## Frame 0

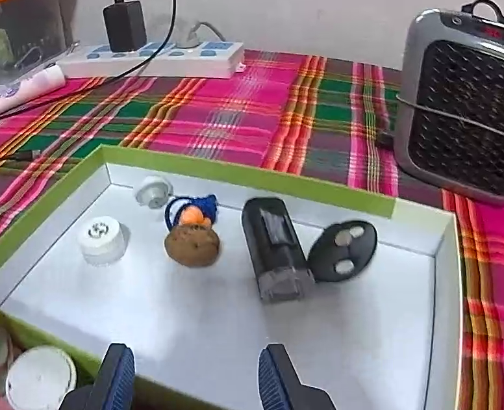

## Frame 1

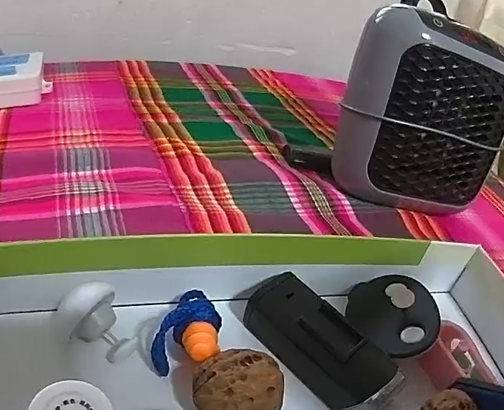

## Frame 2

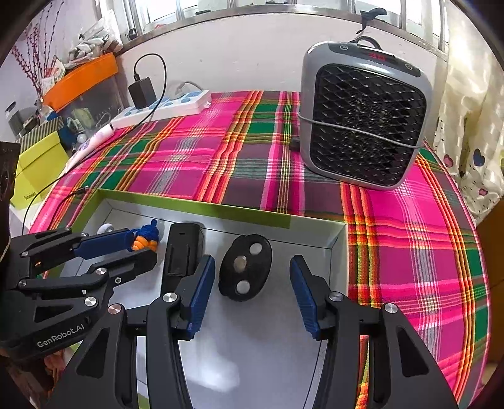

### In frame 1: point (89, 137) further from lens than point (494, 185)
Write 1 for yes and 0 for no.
0

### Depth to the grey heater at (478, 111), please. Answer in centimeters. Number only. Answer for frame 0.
24

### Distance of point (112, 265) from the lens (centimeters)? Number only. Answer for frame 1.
16

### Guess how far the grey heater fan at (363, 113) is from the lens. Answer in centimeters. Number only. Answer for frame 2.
12

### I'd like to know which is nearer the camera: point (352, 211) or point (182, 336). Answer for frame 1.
point (182, 336)

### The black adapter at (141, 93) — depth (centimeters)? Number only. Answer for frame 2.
31

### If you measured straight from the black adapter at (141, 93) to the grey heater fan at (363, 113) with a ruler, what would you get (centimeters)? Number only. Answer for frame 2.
41

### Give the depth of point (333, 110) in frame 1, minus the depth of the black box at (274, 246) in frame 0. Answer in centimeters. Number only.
24

